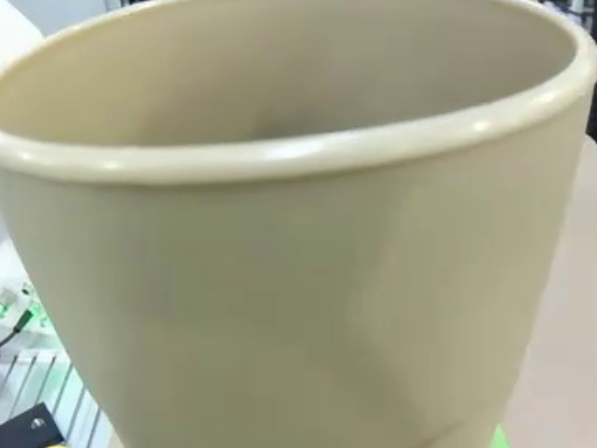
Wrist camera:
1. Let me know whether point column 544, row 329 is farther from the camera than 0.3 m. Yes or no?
yes
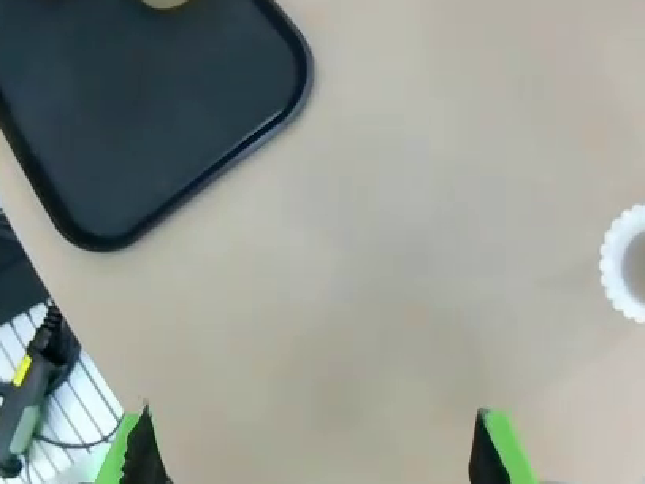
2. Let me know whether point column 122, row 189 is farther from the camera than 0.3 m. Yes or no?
yes
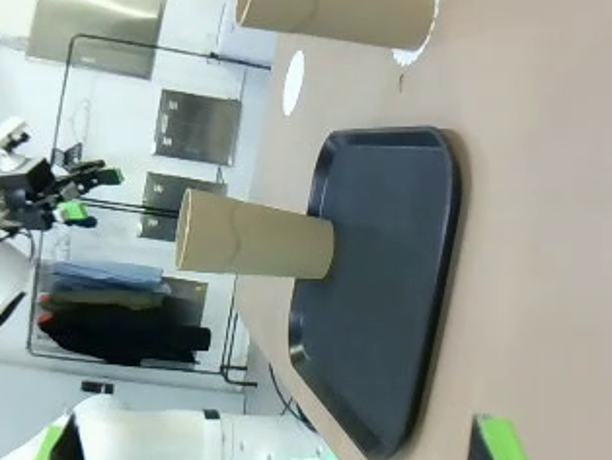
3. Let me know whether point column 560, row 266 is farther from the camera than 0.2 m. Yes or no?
yes
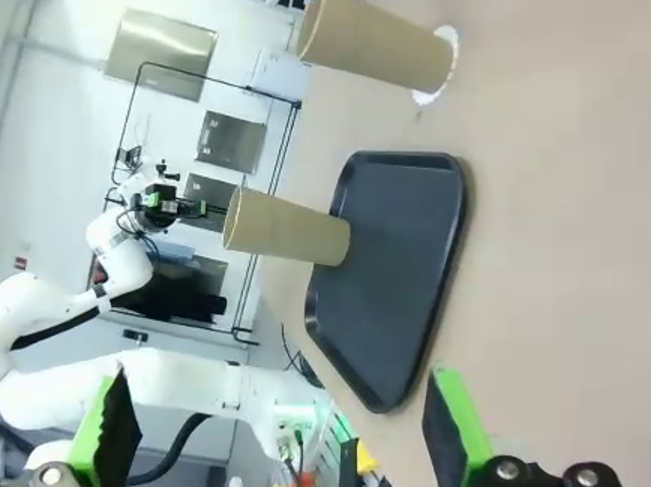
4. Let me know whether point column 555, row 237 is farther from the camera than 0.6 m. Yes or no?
no
